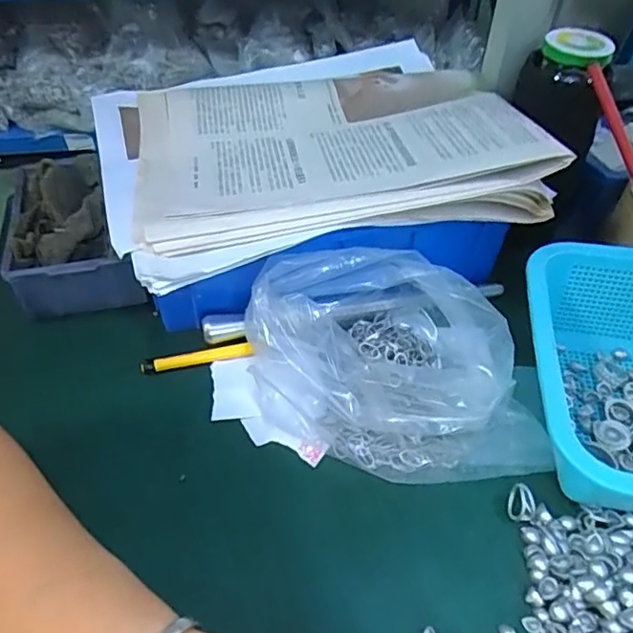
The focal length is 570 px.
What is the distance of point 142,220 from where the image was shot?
1.189 ft

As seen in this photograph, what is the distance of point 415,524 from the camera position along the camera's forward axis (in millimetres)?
341

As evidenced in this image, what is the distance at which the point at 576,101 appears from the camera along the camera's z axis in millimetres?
430

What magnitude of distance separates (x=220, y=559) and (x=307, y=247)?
19.7 cm

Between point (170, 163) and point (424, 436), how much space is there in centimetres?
26.0

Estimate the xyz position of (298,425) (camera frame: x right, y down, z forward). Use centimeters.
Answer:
(-1.2, 7.3, 37.9)

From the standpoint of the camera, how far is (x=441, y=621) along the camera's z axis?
303mm

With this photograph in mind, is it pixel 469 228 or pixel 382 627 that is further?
pixel 469 228

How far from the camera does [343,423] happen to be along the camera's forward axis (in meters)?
0.38

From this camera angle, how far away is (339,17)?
172.5 centimetres

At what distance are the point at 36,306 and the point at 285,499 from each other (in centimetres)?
24.1

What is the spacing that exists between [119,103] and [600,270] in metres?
0.41

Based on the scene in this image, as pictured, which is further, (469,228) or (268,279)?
(469,228)

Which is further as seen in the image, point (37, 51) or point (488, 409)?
point (37, 51)

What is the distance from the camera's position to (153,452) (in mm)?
367

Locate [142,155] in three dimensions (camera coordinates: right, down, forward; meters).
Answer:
(-0.133, -0.123, 0.437)

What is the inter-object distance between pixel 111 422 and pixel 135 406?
18mm

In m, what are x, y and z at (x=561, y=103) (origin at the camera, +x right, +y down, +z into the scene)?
(0.186, -0.161, 0.432)

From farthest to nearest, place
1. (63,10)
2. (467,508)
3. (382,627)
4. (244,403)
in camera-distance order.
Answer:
(63,10), (244,403), (467,508), (382,627)

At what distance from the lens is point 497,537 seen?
335mm

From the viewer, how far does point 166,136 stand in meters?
0.44

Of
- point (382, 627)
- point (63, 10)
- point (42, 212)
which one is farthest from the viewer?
point (63, 10)

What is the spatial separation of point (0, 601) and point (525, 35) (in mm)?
487
